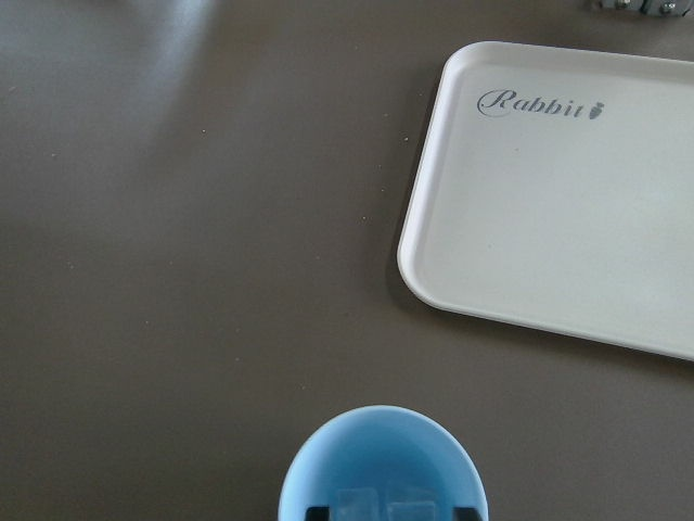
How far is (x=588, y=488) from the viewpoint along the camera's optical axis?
0.826 feet

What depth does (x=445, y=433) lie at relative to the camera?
192 mm

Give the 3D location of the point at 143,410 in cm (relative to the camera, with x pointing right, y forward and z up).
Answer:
(-11.9, 29.2, -8.9)

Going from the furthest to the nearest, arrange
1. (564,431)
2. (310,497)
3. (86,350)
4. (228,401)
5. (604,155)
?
(604,155) → (86,350) → (228,401) → (564,431) → (310,497)

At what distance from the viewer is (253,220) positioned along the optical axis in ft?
1.128

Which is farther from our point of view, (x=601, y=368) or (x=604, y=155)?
(x=604, y=155)

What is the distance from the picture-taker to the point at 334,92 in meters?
0.389

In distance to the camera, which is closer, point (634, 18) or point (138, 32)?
point (634, 18)

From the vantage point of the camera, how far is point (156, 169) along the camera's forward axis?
372 mm

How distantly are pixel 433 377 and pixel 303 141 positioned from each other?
0.638 feet

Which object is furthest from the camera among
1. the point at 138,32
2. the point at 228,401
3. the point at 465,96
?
the point at 138,32

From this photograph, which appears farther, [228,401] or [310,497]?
[228,401]

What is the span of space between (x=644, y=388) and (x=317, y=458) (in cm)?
18.5

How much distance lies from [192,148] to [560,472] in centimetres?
32.1

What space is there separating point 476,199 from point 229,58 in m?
0.240

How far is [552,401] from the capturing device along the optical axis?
0.272 m

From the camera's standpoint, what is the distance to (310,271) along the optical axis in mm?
322

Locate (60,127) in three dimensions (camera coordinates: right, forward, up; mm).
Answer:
(-231, 402, 106)

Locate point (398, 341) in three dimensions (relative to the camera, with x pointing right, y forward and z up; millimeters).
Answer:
(30, 296, -49)

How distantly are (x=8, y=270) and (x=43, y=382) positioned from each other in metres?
0.092

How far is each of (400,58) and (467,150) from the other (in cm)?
10.5

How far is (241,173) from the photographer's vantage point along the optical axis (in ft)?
1.191

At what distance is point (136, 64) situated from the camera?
0.427 meters
